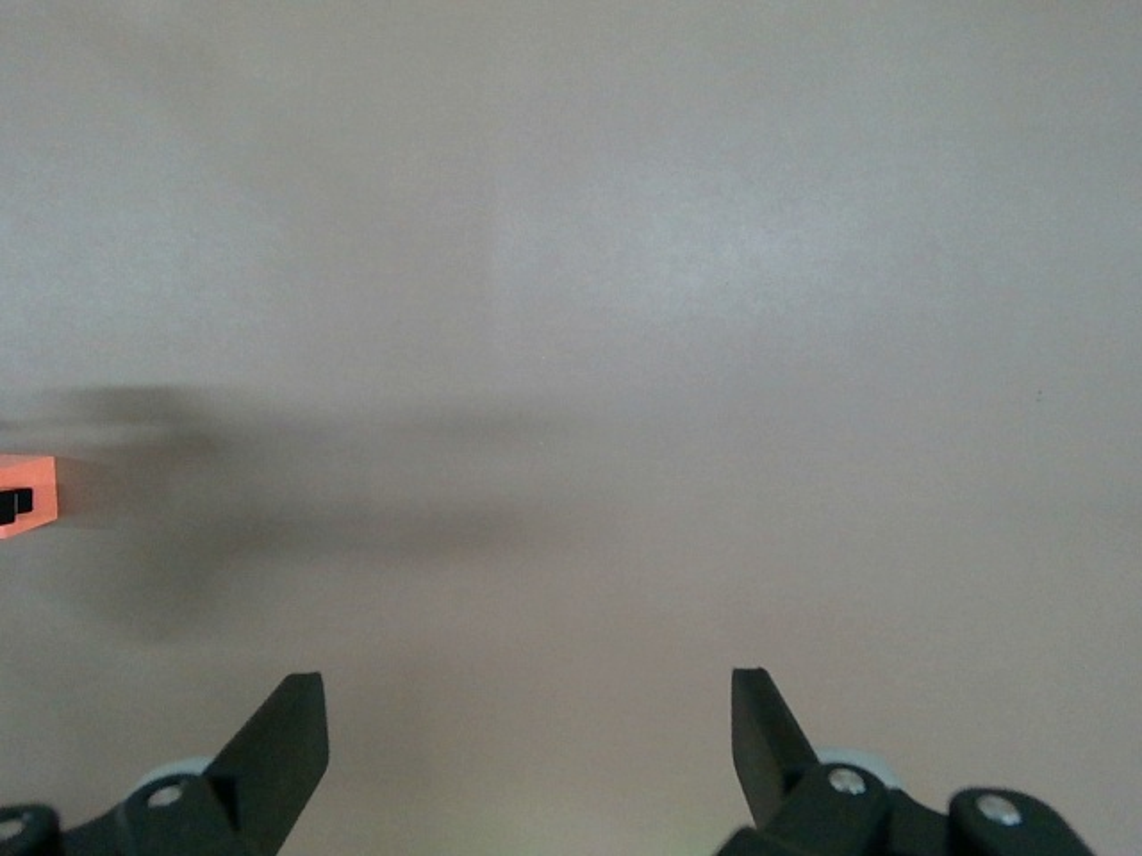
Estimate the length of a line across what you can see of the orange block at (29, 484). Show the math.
Physical size ~ 6.4 cm
Edges: (29, 457), (29, 528)
Size in pixels = 528 - 457 = 71 px
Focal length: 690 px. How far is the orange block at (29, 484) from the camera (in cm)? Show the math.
Distance from the camera = focal length * physical size / size in pixels = 690 * 6.4 / 71 = 62.2 cm
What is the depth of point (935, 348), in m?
0.59
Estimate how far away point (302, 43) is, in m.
0.56
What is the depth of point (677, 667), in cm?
65.0
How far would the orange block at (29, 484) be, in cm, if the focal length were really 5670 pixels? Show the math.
Distance from the camera = focal length * physical size / size in pixels = 5670 * 6.4 / 71 = 511.1 cm
